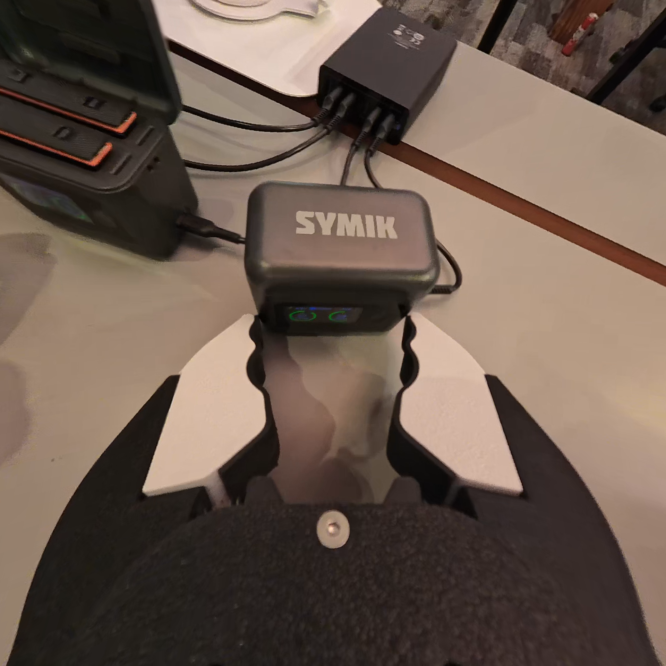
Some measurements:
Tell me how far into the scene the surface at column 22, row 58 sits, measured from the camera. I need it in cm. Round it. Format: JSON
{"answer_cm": 13}
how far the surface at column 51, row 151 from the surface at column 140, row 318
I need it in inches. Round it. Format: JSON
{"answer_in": 3}
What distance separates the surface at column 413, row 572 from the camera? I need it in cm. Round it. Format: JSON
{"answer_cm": 4}
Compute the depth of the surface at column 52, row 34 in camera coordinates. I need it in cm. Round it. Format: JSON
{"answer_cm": 12}
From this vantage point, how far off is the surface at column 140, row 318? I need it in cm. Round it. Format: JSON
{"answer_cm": 14}
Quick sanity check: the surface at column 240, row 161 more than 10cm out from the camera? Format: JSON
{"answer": true}
